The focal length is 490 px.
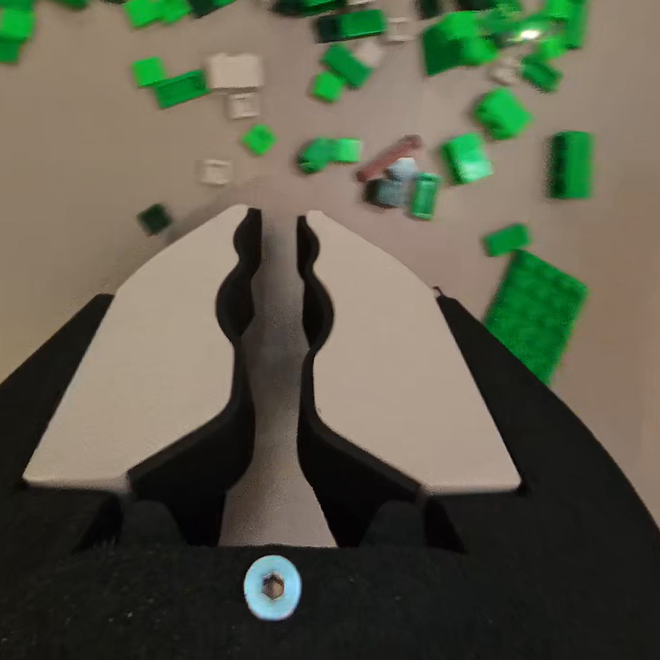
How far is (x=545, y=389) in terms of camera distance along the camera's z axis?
3.27 inches

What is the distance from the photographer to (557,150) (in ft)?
0.602

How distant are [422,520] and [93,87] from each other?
147 millimetres

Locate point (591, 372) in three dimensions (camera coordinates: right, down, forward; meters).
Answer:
(0.097, 0.013, 0.203)

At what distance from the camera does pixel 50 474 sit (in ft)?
0.210

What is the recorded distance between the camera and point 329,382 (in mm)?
80

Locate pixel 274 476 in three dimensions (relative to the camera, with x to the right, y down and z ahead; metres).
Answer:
(-0.020, 0.047, 0.172)

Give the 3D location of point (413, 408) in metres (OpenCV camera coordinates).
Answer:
(0.012, 0.011, 0.078)

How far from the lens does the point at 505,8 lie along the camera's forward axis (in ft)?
0.539

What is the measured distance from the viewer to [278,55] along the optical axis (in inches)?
5.87

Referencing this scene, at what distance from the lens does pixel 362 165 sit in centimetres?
16.4

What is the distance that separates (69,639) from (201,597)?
0.041 ft

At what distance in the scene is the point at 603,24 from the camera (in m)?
0.182

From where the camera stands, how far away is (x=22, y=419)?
2.71 inches
